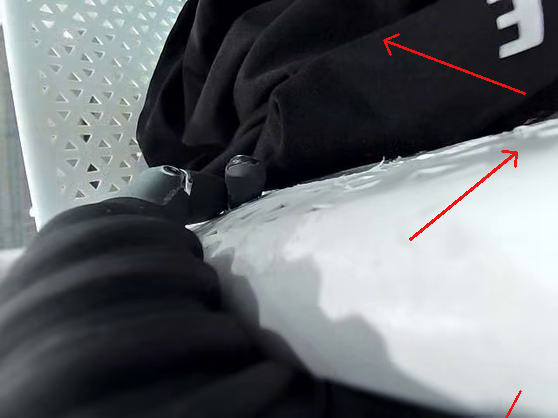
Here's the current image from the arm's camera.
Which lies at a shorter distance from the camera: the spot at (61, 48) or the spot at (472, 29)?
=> The spot at (472, 29) is nearer the lens.
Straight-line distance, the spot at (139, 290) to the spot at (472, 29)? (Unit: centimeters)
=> Estimated: 10.2 centimetres.
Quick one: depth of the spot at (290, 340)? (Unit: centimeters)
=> 5.0 centimetres or so.
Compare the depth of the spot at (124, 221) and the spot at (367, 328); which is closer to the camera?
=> The spot at (367, 328), I think.
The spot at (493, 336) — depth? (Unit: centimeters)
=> Close to 3.4 centimetres.
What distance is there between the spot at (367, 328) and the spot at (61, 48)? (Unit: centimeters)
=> Around 20.2 centimetres.
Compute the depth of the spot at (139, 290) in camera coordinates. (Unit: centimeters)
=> Roughly 5.0 centimetres from the viewpoint.
